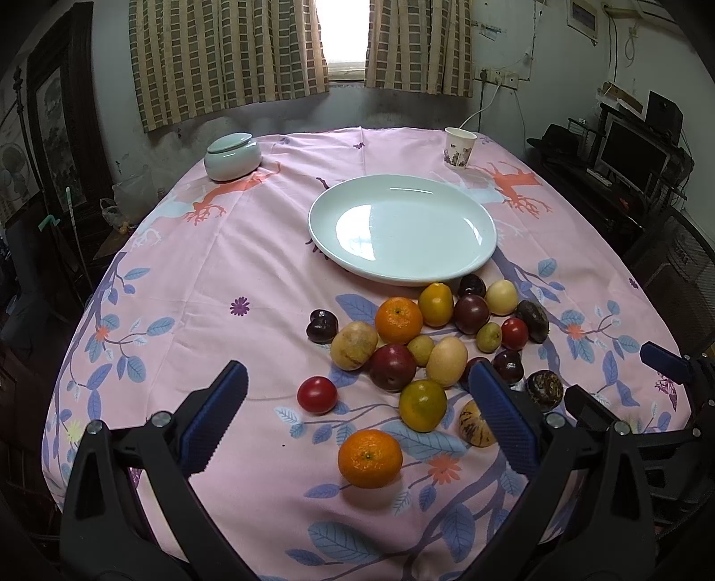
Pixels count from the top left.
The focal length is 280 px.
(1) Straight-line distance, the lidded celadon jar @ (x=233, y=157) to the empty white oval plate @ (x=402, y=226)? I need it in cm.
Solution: about 40.3 centimeters
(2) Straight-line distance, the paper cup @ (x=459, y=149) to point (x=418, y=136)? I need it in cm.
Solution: about 22.0 centimeters
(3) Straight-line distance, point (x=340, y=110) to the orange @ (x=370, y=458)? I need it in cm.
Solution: about 127.6 centimeters
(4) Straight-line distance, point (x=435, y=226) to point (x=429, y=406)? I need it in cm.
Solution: about 27.2 centimeters
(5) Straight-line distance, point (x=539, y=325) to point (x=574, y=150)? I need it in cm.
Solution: about 127.5 centimeters
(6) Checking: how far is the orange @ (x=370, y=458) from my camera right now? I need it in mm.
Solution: about 155 millimeters
